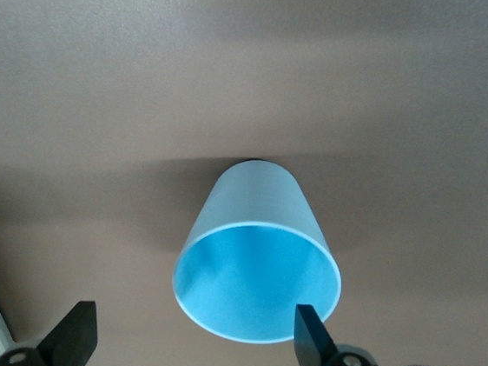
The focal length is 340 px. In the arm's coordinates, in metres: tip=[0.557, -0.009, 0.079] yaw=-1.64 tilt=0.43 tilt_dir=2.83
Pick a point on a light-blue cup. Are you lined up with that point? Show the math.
Light-blue cup: at (255, 258)
Going straight down, the gripper lands at: (199, 305)
Gap right in the image ≈ 0.030 m
Gap up in the image ≈ -0.009 m, after correcting for the viewing angle (in raw pixels, the point is above the landing spot)
Image right, in the arm's axes = (cos(yaw), sin(yaw)) = (cos(-1.64), sin(-1.64)) = (-0.069, -0.998)
Image up, in the arm's axes = (-sin(yaw), cos(yaw)) = (0.998, -0.069)
Move = gap right · image right + gap up · image up = 0.030 · (-0.069, -0.998) + (-0.009) · (0.998, -0.069) = (-0.011, -0.029) m
Goal = tip + move = (0.557, -0.009) + (-0.011, -0.029) = (0.546, -0.038) m
Length of the move = √((-0.011)² + (-0.029)²) = 0.031 m
Lined up (within 0.02 m)? 0.031 ≥ 0.02, so no
